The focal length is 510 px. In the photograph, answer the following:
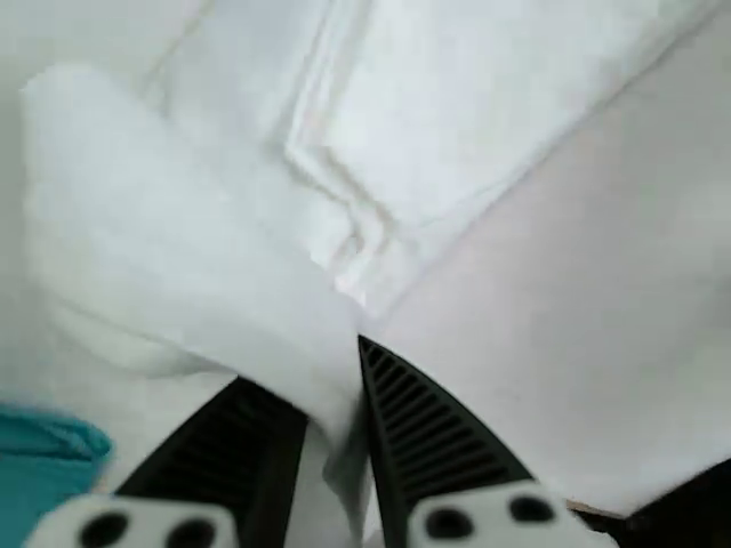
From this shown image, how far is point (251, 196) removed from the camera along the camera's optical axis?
20.3 centimetres

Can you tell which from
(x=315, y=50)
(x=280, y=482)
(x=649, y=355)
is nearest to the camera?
(x=280, y=482)

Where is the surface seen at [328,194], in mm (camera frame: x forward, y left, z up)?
(203, 14, 31)

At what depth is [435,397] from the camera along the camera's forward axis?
0.12m

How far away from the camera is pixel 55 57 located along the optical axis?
0.603 feet

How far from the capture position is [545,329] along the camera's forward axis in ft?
0.74

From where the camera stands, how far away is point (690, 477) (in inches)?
10.17

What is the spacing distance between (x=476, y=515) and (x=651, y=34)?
174mm

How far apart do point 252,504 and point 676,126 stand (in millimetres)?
193

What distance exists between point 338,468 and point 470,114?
0.13 metres

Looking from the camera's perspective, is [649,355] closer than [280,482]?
No

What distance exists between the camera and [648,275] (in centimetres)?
21.6

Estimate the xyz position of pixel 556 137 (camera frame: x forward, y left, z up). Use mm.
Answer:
(193, -72, 51)

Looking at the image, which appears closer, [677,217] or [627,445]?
[677,217]

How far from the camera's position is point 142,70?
0.18 m

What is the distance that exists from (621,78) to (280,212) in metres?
0.14

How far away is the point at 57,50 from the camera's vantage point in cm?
18.3

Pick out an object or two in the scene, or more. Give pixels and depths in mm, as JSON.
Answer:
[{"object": "white shirt", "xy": [456, 125], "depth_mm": 192}]
